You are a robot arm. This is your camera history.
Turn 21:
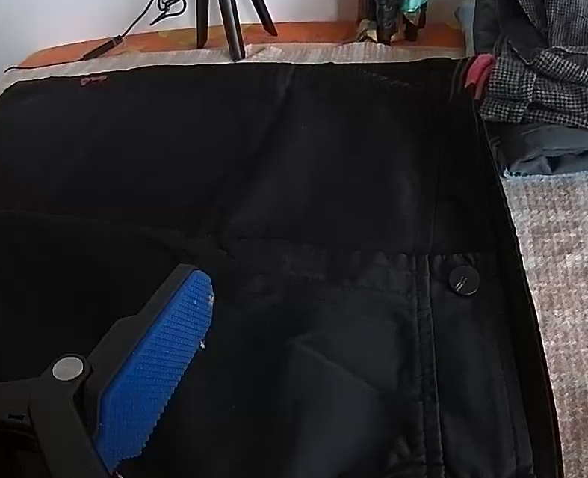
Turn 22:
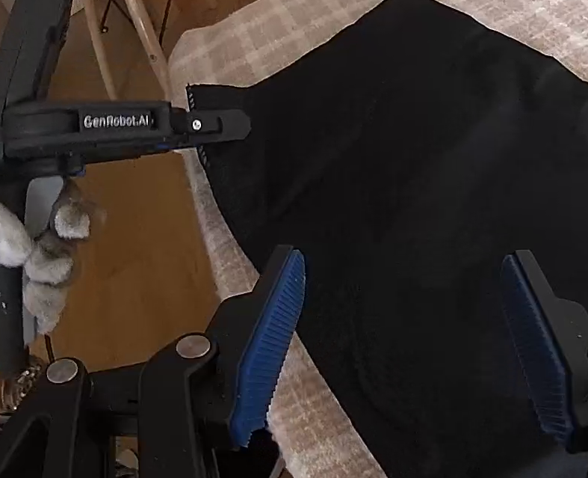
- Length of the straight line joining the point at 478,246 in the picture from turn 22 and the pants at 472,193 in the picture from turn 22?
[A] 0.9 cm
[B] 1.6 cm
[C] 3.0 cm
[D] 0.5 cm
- [C]
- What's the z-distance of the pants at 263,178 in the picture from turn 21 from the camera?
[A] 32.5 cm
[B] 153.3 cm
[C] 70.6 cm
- [A]
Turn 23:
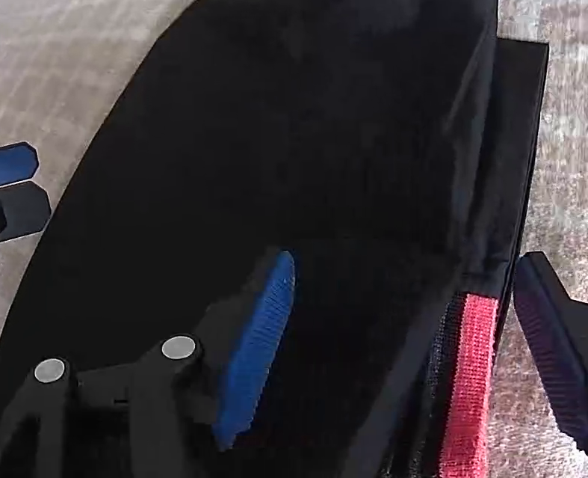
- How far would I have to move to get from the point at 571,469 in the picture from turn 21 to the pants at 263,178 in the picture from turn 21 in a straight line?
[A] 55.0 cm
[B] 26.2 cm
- [B]
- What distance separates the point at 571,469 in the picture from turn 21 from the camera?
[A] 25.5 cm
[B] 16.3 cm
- [B]
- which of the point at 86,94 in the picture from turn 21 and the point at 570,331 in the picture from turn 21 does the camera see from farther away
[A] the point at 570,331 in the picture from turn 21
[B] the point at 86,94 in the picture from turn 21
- [B]
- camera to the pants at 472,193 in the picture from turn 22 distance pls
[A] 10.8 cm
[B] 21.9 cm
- [B]
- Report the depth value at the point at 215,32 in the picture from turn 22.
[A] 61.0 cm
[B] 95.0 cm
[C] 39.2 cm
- [C]
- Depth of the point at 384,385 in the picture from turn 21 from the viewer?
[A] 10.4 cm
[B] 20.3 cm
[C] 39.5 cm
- [B]
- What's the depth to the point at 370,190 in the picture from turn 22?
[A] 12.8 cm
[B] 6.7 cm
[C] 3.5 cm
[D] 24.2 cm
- [D]
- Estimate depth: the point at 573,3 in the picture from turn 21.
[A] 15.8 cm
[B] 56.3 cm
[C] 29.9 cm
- [C]
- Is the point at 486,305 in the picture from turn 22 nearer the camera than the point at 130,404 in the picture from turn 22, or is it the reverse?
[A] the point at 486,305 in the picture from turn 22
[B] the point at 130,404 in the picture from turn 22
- [B]
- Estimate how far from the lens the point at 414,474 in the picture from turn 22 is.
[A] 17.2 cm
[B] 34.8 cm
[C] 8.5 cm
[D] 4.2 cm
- [A]
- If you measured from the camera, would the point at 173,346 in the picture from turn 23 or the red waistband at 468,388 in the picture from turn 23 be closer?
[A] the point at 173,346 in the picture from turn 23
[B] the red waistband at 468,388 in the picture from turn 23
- [A]
